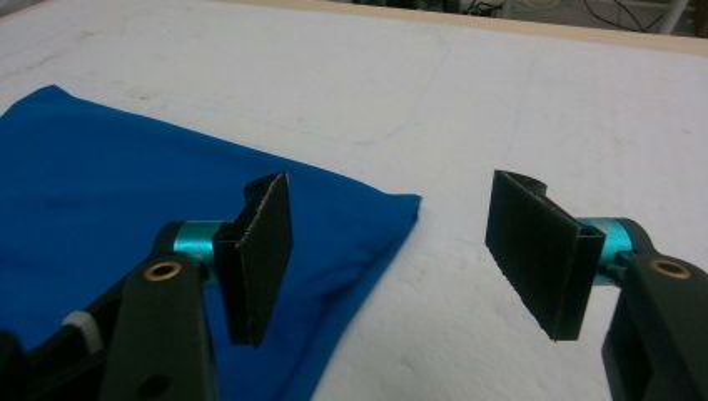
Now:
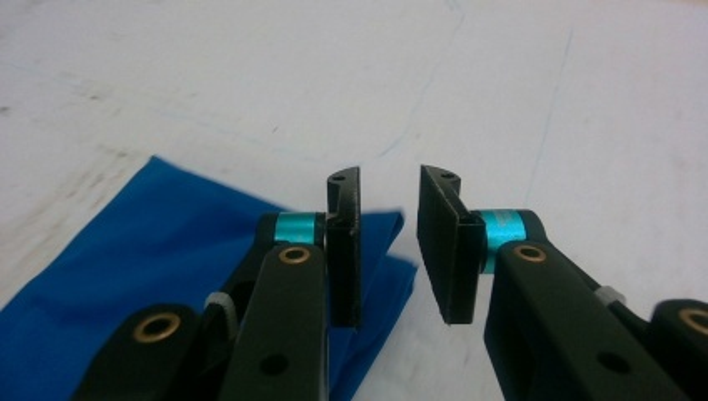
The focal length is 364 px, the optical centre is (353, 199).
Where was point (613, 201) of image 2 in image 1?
[571, 164]
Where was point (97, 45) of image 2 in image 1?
[144, 63]
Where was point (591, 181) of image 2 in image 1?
[554, 152]
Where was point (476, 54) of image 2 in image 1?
[461, 73]
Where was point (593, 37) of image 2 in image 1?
[550, 64]
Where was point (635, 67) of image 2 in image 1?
[582, 83]
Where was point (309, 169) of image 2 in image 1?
[330, 145]
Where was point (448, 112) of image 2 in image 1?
[441, 109]
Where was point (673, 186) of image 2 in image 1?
[614, 155]
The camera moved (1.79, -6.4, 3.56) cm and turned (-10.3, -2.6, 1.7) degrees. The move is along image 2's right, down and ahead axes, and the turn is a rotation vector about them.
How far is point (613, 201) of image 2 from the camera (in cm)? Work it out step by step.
Match in image 1: (571, 164)
Lens distortion: small
With the camera's turn undone = (571, 164) rotated by (10.3, 2.6, -1.7) degrees = (601, 87)
Parallax in y = 87 - 201 = -114 px
Pixels from centre = 87 - 199 = -112 px
Depth = (focal length · move down - pixels from centre · move ahead) / parallax = (364 · (-6.4) - (-112) · 3.56) / (-114) = (-2329.6 - (-398.72)) / (-114) = -1930.88 / (-114) = 16.9 cm
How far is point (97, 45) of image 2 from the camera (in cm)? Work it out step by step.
Match in image 1: (144, 63)
Lens distortion: small
With the camera's turn undone = (144, 63) rotated by (10.3, 2.6, -1.7) degrees = (143, -6)
Parallax in y = -6 - 45 = -51 px
Pixels from centre = -6 - 199 = -205 px
Depth = (focal length · move down - pixels from centre · move ahead) / parallax = (364 · (-6.4) - (-205) · 3.56) / (-51) = (-2329.6 - (-729.8)) / (-51) = -1599.8 / (-51) = 31.4 cm
